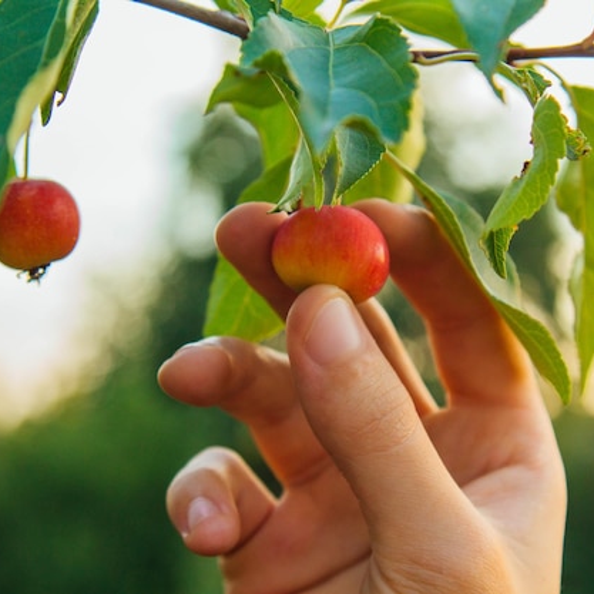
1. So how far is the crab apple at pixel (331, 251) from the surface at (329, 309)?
0.013 metres.
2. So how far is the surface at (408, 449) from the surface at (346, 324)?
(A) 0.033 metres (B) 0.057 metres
A
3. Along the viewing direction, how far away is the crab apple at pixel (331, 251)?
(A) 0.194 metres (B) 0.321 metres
B
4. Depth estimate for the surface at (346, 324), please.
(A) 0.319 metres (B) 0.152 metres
A
